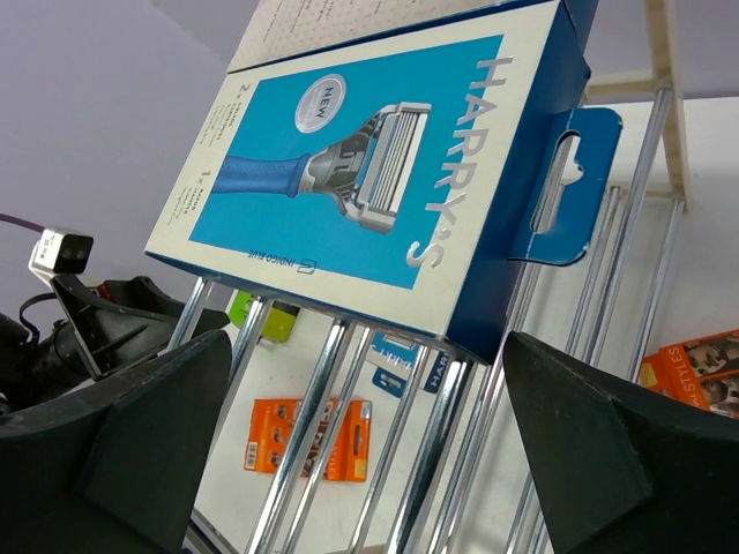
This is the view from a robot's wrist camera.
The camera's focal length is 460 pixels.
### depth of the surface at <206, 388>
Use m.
roughly 0.126 metres

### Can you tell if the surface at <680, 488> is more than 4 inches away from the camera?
no

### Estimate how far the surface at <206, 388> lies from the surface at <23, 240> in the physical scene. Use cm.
roughly 66.6 centimetres

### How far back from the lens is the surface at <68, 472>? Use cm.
roughly 6.9 centimetres

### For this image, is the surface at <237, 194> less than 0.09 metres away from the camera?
no

